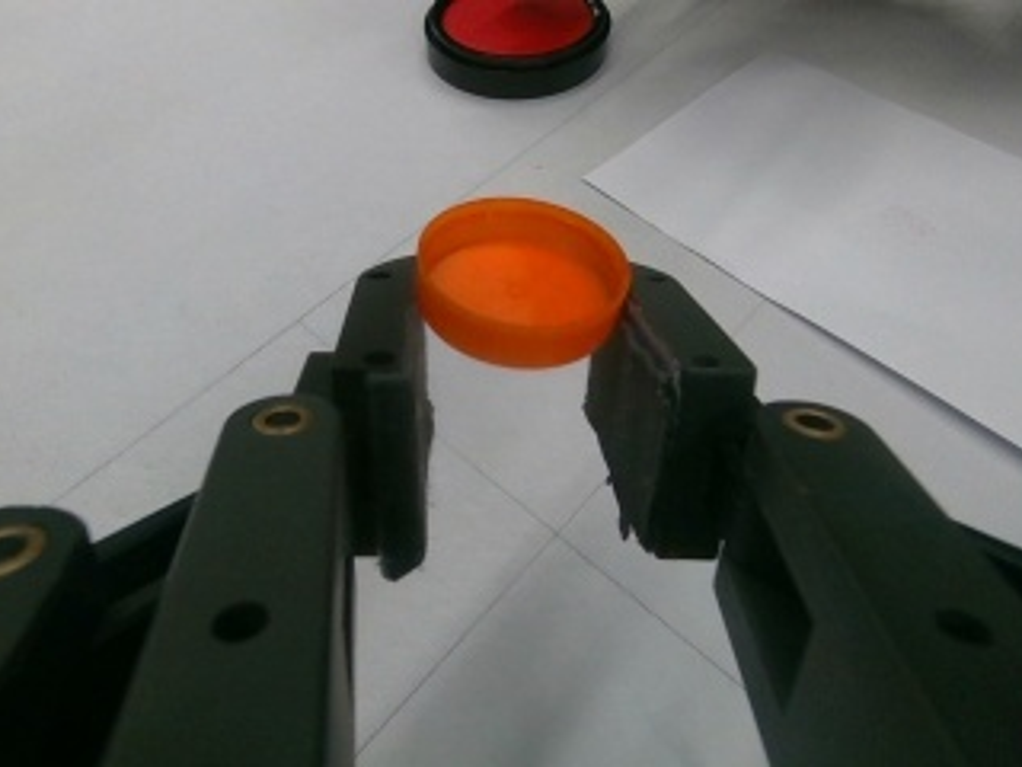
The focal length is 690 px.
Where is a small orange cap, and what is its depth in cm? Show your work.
Location: (522, 266)
Endpoints: (419, 282), (627, 282)
Size in the image = 627 - 419 = 208 px
True size: about 3.2 cm
Depth = focal length * true size / size in the image = 690 * 3.2 / 208 = 10.6 cm
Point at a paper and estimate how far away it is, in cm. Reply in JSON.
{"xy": [940, 250], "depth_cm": 19.5}
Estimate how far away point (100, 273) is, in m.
0.201
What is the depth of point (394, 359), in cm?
8.6
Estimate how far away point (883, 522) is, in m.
0.064
